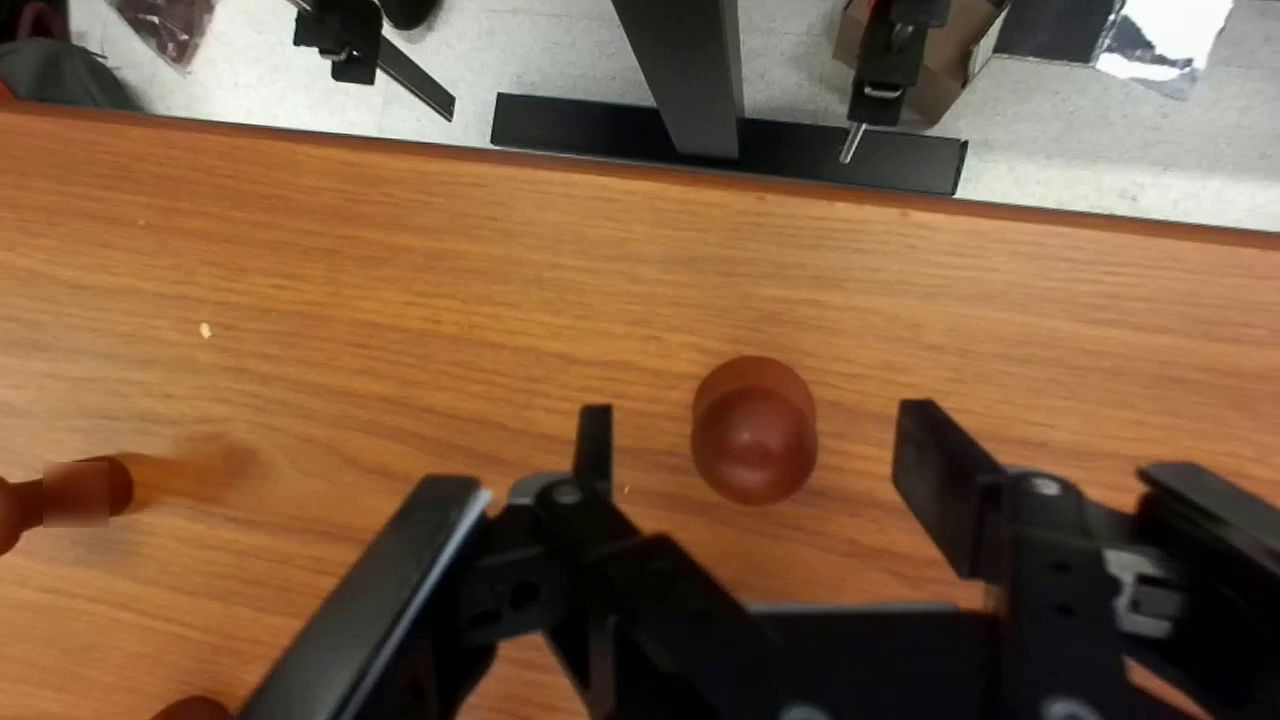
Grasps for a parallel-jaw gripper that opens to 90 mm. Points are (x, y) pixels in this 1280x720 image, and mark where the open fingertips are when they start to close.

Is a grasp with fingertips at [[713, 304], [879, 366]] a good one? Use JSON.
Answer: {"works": false, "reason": "misses"}

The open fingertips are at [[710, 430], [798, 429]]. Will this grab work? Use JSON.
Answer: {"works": false, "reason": "too_narrow"}

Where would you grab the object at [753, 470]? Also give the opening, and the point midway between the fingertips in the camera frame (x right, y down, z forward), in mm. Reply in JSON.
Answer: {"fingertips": [[663, 417], [849, 433]], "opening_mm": 60, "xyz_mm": [37, 21, 239]}

